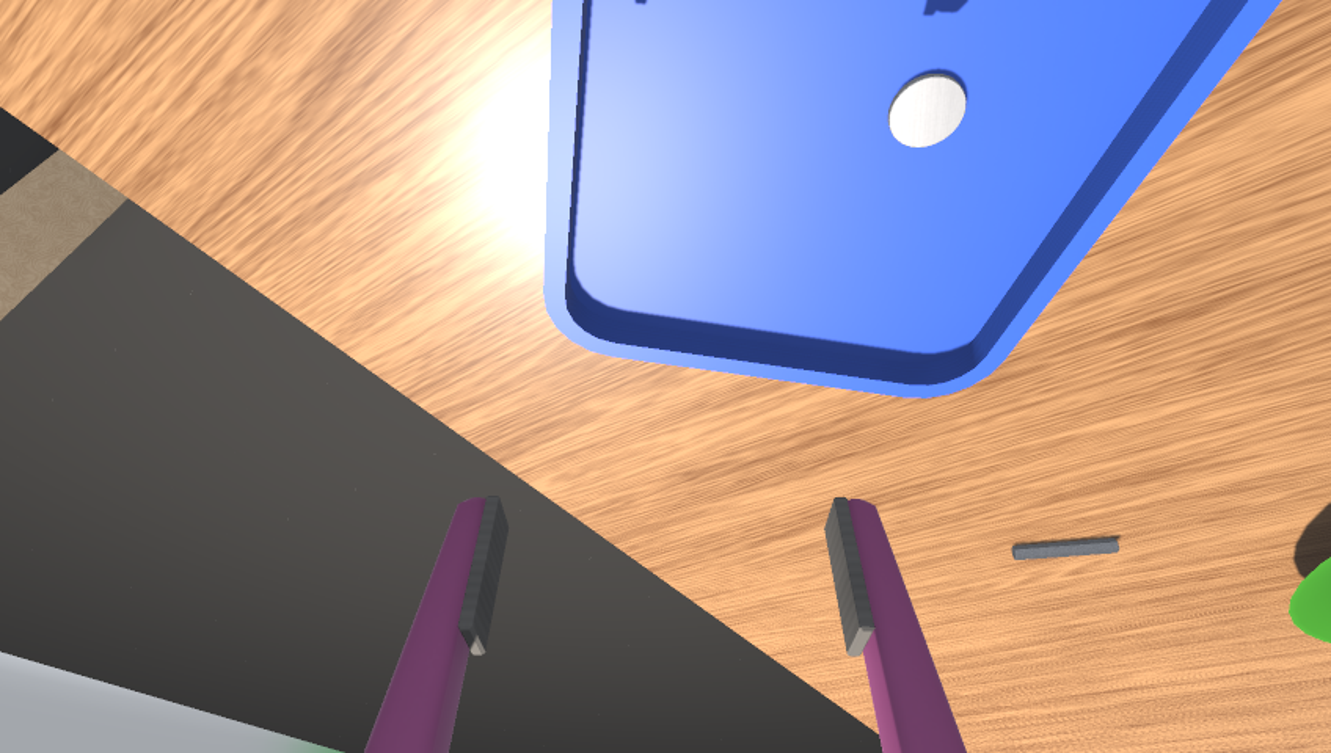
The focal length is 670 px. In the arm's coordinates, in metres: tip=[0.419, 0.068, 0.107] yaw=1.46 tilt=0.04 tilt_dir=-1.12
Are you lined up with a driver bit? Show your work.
Driver bit: pixel (1064, 549)
Spot straight below the gripper: (680, 206)
Offset right in the image ~ 0.186 m
Offset up in the image ~ -0.184 m
Image right, in the arm's axes = (cos(yaw), sin(yaw)) = (cos(1.46), sin(1.46)) = (0.111, 0.994)
Image up, in the arm's axes = (-sin(yaw), cos(yaw)) = (-0.994, 0.111)
Move = offset right * image right + offset up * image up = 0.186 * (0.111, 0.994) + (-0.184) * (-0.994, 0.111) = (0.204, 0.164) m
Target = tip + move = (0.419, 0.068) + (0.204, 0.164) = (0.623, 0.232) m
Length of the move = sqrt(0.204**2 + 0.164**2) = 0.262 m
Lined up (within 0.02 m)? 0.262 >= 0.02, so no
